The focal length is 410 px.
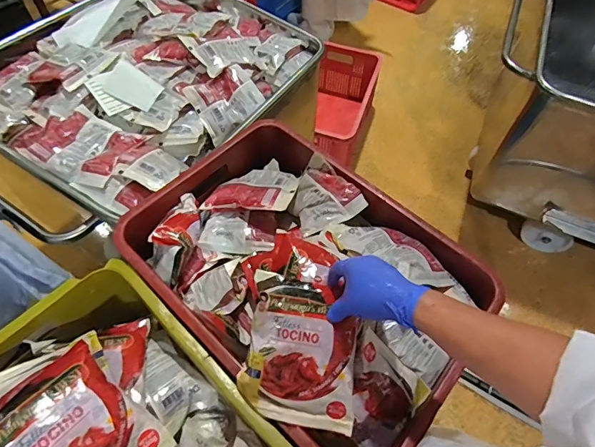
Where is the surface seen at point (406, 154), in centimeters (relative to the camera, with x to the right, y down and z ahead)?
(41.9, -26.5, 155.4)

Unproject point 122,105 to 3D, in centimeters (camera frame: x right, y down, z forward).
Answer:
(-36.0, -24.5, 84.1)

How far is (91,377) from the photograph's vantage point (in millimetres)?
496

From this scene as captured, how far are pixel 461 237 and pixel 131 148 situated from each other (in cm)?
113.9

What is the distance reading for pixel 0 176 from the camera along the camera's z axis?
1.080 metres

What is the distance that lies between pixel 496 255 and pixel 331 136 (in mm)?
714

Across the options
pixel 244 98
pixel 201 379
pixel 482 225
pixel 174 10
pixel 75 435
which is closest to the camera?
pixel 75 435

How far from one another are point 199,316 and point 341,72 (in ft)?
4.549

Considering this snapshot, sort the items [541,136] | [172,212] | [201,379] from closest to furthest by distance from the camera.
[201,379]
[172,212]
[541,136]

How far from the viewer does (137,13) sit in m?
0.987

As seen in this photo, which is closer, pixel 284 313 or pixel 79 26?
pixel 284 313

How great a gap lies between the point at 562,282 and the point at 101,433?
142.3 cm

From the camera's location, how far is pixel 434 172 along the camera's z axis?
154.6 cm

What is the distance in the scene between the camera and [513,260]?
4.737 feet

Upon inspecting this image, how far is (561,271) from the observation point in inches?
54.81

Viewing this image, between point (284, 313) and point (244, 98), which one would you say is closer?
point (284, 313)

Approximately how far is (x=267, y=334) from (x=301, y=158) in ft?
1.193

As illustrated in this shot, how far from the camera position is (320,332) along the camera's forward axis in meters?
0.517

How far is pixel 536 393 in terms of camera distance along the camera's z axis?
1.148 feet

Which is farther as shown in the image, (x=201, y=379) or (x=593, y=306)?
(x=593, y=306)

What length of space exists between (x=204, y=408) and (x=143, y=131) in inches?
21.19

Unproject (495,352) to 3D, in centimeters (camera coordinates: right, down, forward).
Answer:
(17.3, 11.1, 37.3)

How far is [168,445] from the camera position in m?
0.507
